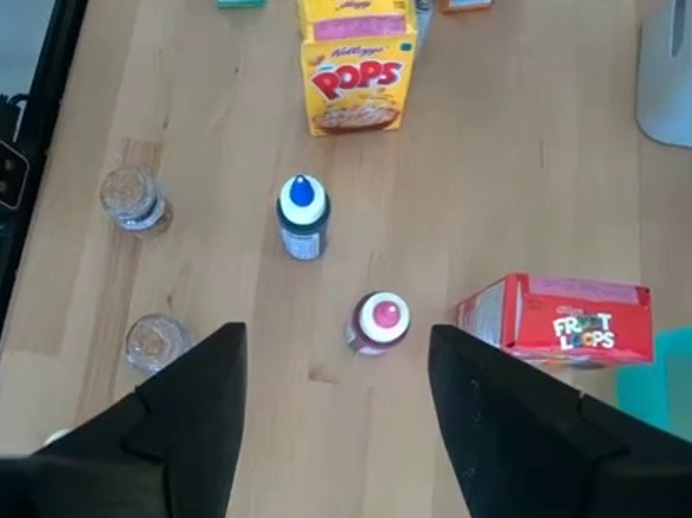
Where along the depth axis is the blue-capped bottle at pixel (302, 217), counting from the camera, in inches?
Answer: Maybe 13.0 inches.
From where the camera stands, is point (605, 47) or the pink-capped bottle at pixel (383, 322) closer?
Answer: Going with the pink-capped bottle at pixel (383, 322).
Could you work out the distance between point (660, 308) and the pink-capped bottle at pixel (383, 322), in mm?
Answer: My estimate is 236 millimeters.
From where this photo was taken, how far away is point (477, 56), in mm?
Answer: It's 465 millimeters away.
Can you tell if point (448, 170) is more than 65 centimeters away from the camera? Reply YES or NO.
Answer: NO.
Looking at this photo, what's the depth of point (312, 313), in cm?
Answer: About 40.7 centimeters from the camera.
